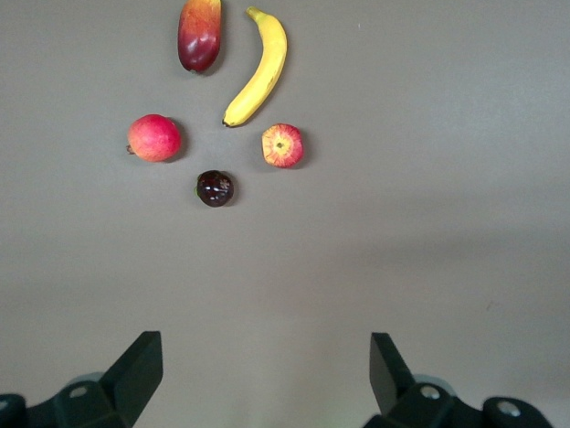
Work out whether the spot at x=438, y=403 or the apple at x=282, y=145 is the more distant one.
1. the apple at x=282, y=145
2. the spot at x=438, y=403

1. the apple at x=282, y=145

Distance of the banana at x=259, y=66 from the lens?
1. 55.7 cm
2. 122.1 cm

1. 55.7 cm

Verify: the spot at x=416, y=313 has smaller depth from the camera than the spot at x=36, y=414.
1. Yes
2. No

2. No

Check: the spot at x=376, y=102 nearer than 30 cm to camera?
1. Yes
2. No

2. No

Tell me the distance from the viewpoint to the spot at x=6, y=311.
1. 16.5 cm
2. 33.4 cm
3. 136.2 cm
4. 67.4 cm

4. 67.4 cm

